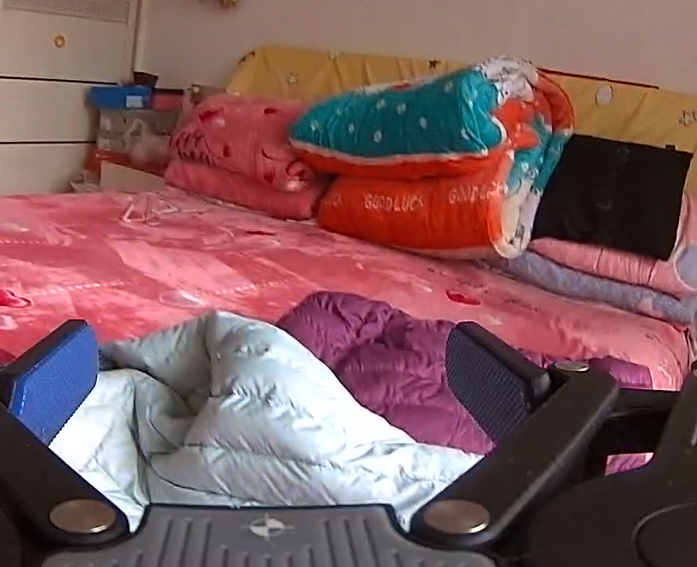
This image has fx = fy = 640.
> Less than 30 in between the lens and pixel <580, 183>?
no
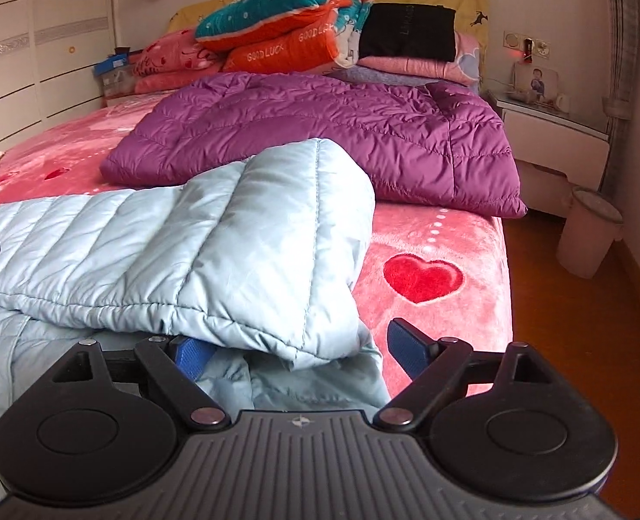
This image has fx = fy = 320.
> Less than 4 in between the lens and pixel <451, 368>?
yes
